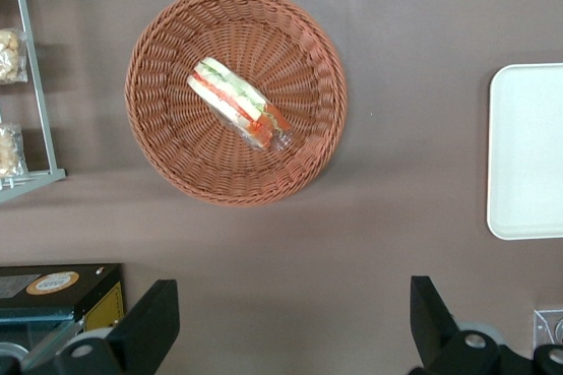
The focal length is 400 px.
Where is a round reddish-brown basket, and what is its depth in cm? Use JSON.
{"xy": [297, 164], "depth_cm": 56.4}
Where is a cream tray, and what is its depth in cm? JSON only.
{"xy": [562, 153], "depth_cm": 58.9}
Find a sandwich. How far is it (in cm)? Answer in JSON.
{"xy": [236, 102], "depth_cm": 47.4}
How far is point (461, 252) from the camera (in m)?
0.61
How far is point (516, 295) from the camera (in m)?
0.62
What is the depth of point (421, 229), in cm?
60.6
